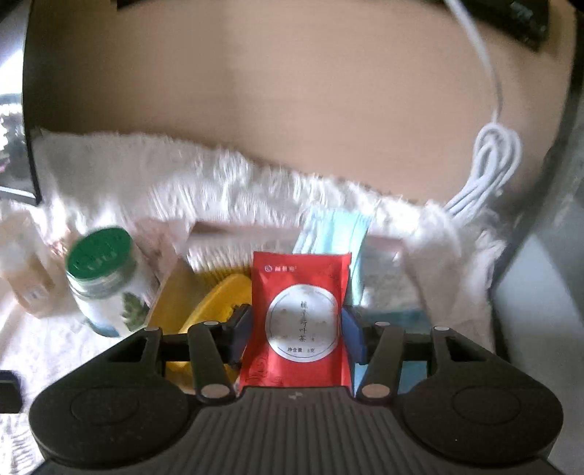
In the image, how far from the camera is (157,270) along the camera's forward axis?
8.93 inches

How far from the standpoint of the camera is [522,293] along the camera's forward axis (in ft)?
0.63

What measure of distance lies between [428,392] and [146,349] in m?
0.08

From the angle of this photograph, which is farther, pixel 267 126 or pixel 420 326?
pixel 267 126

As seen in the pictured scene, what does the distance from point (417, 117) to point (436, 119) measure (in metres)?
0.02

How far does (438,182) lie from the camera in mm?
274

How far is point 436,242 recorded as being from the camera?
0.26 metres

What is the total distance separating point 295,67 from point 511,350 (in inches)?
13.42

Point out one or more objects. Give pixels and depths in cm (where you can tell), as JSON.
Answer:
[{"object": "red tea packet", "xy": [299, 321]}, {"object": "green-lidded jar", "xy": [104, 277], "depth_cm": 16.8}]

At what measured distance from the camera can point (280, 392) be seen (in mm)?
61

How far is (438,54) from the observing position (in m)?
0.19

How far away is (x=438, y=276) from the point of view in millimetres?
254

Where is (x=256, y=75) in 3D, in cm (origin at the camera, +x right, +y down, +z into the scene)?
(-4.0, -17.2, 23.9)

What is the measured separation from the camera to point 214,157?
0.925 feet

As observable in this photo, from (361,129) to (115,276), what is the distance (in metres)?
0.26

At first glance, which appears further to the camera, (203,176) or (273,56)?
(203,176)

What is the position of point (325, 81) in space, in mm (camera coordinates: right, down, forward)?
(29, -160, 233)

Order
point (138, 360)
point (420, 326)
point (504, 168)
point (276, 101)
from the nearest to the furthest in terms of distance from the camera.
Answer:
point (138, 360) < point (420, 326) < point (504, 168) < point (276, 101)
